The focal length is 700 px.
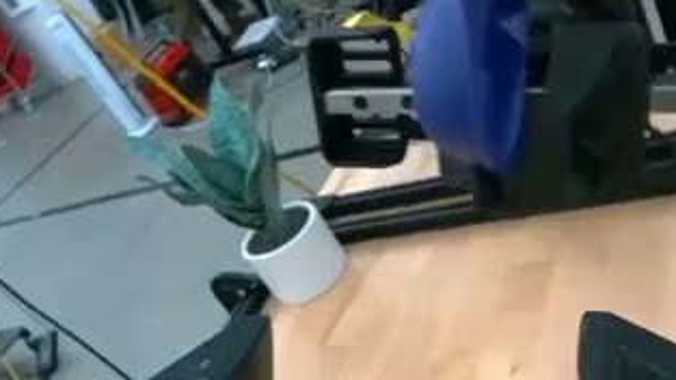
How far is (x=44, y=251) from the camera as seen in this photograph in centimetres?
418.9

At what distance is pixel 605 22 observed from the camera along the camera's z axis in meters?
0.255

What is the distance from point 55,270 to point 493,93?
4003 millimetres

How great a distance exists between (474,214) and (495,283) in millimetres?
105

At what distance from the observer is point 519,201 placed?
218mm

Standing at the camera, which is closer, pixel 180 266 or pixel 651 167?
pixel 651 167

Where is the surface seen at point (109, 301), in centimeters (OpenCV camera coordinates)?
(-103.0, 50.6, 320.1)

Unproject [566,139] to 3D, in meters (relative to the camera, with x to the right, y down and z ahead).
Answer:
(0.074, -0.016, 0.224)

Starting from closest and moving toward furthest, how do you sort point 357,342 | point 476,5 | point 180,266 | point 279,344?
point 279,344
point 476,5
point 357,342
point 180,266

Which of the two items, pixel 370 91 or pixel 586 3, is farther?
pixel 370 91

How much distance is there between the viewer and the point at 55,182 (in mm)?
5077

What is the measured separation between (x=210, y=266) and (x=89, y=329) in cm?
61.9

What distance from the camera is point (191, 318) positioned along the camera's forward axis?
2705mm

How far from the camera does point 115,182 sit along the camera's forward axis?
449.9 cm

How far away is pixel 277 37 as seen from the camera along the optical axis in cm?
500.8

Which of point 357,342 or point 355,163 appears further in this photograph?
point 357,342

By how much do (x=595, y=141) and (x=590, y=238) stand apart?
0.433 metres

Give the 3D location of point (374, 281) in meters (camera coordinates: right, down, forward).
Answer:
(0.041, 0.100, 0.756)

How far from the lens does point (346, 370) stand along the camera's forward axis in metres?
0.664

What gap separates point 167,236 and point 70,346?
0.695 metres

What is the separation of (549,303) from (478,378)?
0.094 metres

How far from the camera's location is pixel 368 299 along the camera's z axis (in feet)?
2.412

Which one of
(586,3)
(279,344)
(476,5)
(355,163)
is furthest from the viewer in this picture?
(355,163)
